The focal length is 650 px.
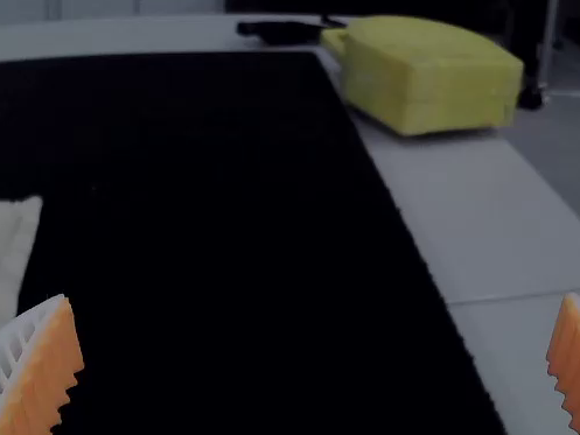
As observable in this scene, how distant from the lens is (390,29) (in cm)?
70.6

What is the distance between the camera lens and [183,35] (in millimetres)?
964

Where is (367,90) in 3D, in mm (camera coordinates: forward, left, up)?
(681, -82, 136)

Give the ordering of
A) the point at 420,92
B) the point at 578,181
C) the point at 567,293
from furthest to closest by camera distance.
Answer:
the point at 578,181 → the point at 420,92 → the point at 567,293

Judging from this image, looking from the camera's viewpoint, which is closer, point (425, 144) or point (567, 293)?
point (567, 293)

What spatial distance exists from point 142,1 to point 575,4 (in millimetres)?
2418

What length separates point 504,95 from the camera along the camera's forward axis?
0.673m

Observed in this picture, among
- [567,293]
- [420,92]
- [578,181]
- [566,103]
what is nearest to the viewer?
[567,293]

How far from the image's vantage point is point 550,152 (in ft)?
8.189

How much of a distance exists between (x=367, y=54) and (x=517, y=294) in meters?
0.320

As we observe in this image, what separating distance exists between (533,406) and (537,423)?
0.61 inches

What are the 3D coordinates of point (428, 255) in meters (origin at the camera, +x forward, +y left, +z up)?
(0.499, -0.109, -0.030)

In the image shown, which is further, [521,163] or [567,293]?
[521,163]

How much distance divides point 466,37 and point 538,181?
20.2 cm

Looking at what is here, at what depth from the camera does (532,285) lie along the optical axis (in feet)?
1.553

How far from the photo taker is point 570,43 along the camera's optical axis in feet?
13.422

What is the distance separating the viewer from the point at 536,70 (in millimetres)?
3142

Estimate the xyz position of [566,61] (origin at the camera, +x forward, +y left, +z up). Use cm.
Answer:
(373.4, -178.8, 101.4)

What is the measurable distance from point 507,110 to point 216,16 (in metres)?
0.589

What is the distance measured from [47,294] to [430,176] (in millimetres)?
376

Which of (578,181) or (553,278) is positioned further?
(578,181)

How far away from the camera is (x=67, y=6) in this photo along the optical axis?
132.38 inches

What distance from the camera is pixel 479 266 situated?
0.491 m
